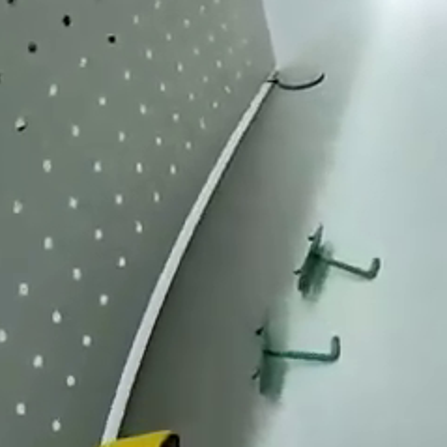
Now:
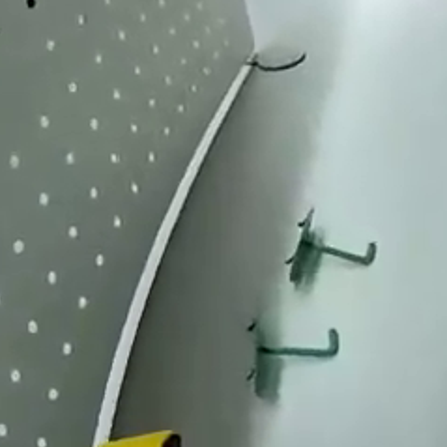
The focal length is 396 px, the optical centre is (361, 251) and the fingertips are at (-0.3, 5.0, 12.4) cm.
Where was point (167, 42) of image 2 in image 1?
[191, 60]
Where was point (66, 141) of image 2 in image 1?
[95, 150]
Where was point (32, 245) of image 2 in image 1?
[60, 243]
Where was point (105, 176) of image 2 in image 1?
[130, 185]
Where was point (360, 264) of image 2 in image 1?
[364, 278]
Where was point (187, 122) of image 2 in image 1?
[208, 138]
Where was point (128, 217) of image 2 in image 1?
[149, 224]
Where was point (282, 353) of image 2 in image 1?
[287, 356]
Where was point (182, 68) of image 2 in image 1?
[204, 85]
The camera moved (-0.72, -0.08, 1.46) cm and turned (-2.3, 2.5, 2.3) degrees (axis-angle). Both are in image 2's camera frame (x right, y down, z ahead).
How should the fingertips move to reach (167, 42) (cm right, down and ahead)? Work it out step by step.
In image 1: (191, 60)
Lens distortion: too large to triangulate
Depth by eye ~ 21.9 cm
Right of the camera ~ -13.3 cm
Down from the camera ~ -14.3 cm
From the fingertips = (right, down, depth) - fingertips = (-13.3, -14.3, 21.9) - (-0.3, 5.0, 12.4) = (-13.0, -19.3, 9.5) cm
Between the fingers? no
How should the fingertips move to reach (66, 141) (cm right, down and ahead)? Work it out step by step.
In image 1: (95, 150)
Lens distortion: too large to triangulate
Depth by eye ~ 14.7 cm
Right of the camera ~ -14.3 cm
Down from the camera ~ -5.3 cm
From the fingertips = (right, down, depth) - fingertips = (-14.3, -5.3, 14.7) - (-0.3, 5.0, 12.4) = (-14.0, -10.3, 2.3) cm
Between the fingers? no
